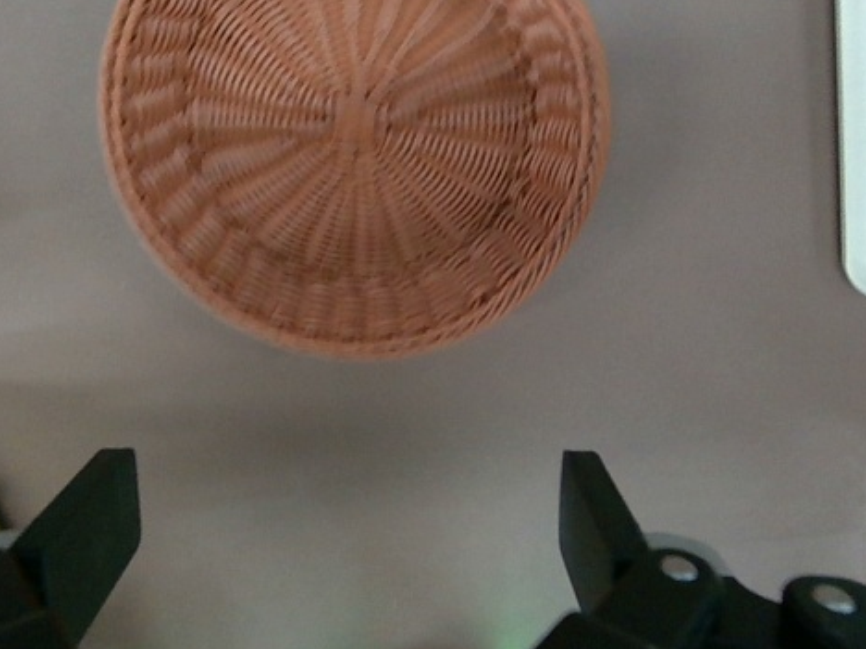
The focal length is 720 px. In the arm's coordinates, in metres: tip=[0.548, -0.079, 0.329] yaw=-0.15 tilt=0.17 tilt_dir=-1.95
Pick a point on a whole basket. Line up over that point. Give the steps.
Whole basket: pixel (352, 102)
Spot straight below the gripper: (404, 155)
Error right in the picture ~ -0.031 m
Error up in the picture ~ 0.034 m
Picture right, in the arm's axes = (cos(yaw), sin(yaw)) = (cos(-0.15), sin(-0.15)) = (0.989, -0.149)
Picture up, in the arm's axes = (-sin(yaw), cos(yaw)) = (0.149, 0.989)
Move = error right * picture right + error up * picture up = -0.031 * (0.989, -0.149) + 0.034 * (0.149, 0.989) = (-0.026, 0.038) m
New position = tip + move = (0.548, -0.079) + (-0.026, 0.038) = (0.522, -0.041) m
Length of the move = sqrt((-0.026)**2 + 0.038**2) = 0.046 m
Lined up before moving (within 0.02 m)? 0.046 >= 0.02, so no
